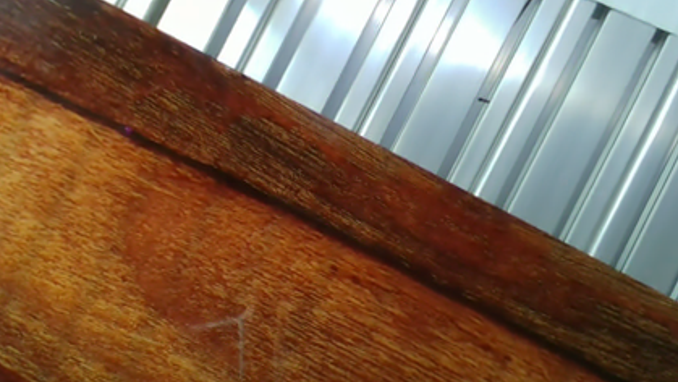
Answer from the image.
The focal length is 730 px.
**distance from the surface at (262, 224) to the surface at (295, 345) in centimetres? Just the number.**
7.6

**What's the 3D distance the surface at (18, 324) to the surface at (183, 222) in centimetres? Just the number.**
11.4

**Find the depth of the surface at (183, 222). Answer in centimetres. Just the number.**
43.5

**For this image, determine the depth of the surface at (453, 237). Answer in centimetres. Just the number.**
44.9

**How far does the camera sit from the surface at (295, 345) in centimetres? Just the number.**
44.0

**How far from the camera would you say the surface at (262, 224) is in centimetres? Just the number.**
43.9

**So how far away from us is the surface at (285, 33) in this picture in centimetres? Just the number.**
44.4

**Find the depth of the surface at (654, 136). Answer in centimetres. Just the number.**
46.4

